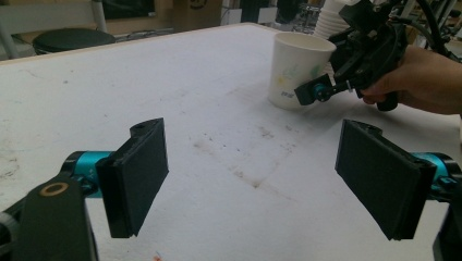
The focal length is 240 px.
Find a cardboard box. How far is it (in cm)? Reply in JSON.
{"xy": [196, 13], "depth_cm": 241.3}
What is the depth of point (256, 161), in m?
0.22
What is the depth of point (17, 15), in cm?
137.4
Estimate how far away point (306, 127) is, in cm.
27.7
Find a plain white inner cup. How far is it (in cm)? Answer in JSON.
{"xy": [302, 40], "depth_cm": 30.4}
